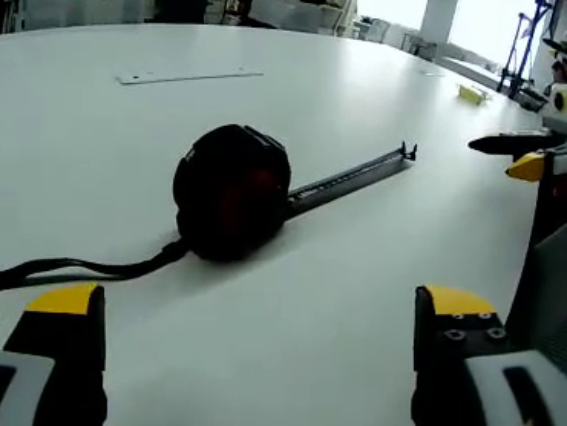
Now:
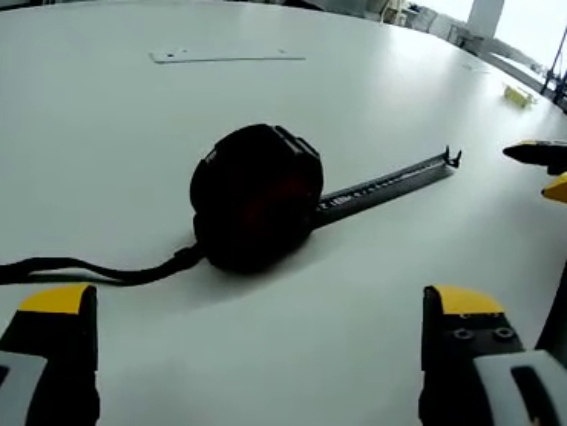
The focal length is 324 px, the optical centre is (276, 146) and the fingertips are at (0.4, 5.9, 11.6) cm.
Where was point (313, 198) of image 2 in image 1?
[283, 191]
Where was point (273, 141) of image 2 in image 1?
[244, 138]
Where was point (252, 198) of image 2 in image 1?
[230, 187]
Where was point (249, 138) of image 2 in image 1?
[222, 136]
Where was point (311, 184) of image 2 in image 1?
[281, 177]
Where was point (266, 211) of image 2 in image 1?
[243, 200]
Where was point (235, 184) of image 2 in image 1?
[213, 178]
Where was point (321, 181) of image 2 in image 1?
[288, 174]
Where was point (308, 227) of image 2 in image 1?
[281, 218]
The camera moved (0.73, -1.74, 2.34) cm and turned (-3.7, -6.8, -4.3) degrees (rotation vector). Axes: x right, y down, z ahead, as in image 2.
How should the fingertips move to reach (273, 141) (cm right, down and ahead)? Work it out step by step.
In image 1: (244, 138)
Lens distortion: small
Without the rotation = (244, 138) rotated by (3.7, 6.8, 4.3) degrees = (284, 116)
Disparity in y = 116 - 141 = -25 px
Pixels from centre = 116 - 146 = -30 px
Depth = (focal length * move down - pixels from centre * move ahead) / disparity = (324 * (-1.74) - (-30) * 2.34) / (-25) = (-563.76 - (-70.2)) / (-25) = -493.56 / (-25) = 19.7 cm
Right of the camera = (x - centre x) * depth / focal length = (273 - 276) * 19.7 / 324 = -0.2 cm
Down from the camera = (y - centre y) * depth / focal length = (141 - 146) * 19.7 / 324 = -0.3 cm
Offset = (right, down, depth) - fingertips = (-0.2, -0.3, 19.7) - (0.4, 5.9, 11.6) = (-0.6, -6.2, 8.1) cm
Between the fingers? no
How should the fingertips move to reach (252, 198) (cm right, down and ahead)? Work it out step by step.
In image 1: (230, 187)
Lens distortion: small
Without the rotation = (230, 187) rotated by (3.7, 6.8, 4.3) degrees = (267, 164)
Disparity in y = 164 - 198 = -34 px
Pixels from centre = 164 - 146 = 18 px
Depth = (focal length * move down - pixels from centre * move ahead) / disparity = (324 * (-1.74) - 18 * 2.34) / (-34) = (-563.76 - 42.12) / (-34) = -605.88 / (-34) = 17.8 cm
Right of the camera = (x - centre x) * depth / focal length = (252 - 276) * 17.8 / 324 = -1.3 cm
Down from the camera = (y - centre y) * depth / focal length = (198 - 146) * 17.8 / 324 = 2.9 cm
Offset = (right, down, depth) - fingertips = (-1.3, 2.9, 17.8) - (0.4, 5.9, 11.6) = (-1.7, -3.0, 6.2) cm
Between the fingers? no
